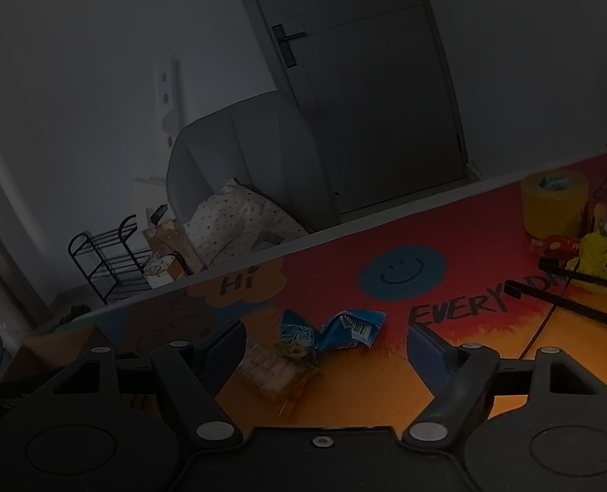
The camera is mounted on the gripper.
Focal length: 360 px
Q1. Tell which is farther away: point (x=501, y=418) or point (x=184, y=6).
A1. point (x=184, y=6)

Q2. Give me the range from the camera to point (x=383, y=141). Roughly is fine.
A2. about 1.8 metres

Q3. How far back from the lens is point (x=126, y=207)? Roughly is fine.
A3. about 2.1 metres

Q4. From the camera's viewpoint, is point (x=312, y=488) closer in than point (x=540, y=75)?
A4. yes

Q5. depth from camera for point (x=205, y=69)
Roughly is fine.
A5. about 1.7 metres

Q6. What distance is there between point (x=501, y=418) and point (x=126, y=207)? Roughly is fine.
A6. about 2.4 metres

